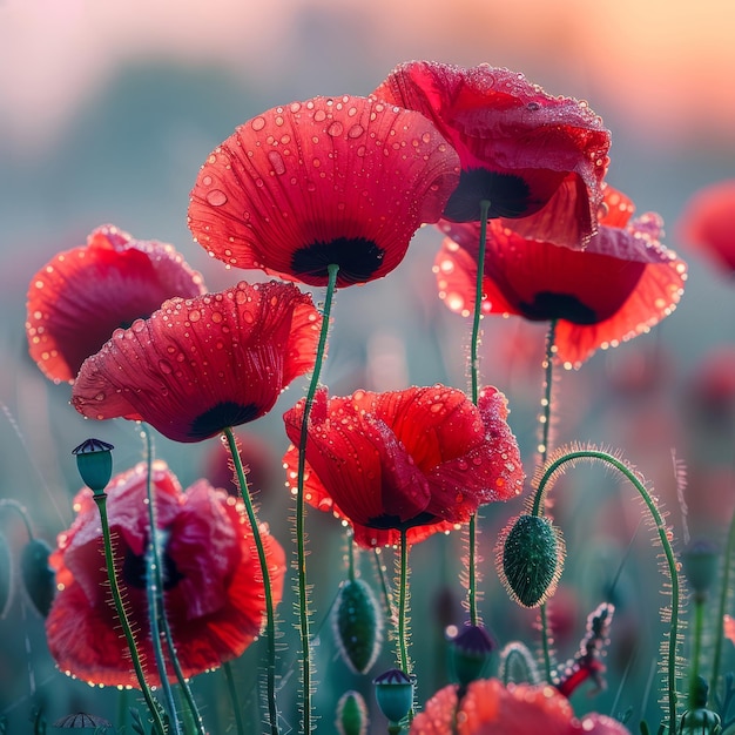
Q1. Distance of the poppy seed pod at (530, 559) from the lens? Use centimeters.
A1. approx. 40.6 centimeters

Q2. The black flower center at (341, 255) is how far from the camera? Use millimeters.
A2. approx. 417 millimeters

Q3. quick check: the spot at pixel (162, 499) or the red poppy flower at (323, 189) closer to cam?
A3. the red poppy flower at (323, 189)

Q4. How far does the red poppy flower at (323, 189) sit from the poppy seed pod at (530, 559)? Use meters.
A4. approx. 0.104 meters

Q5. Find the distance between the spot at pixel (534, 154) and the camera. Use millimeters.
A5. approx. 421 millimeters

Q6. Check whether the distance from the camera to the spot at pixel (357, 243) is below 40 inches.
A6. yes

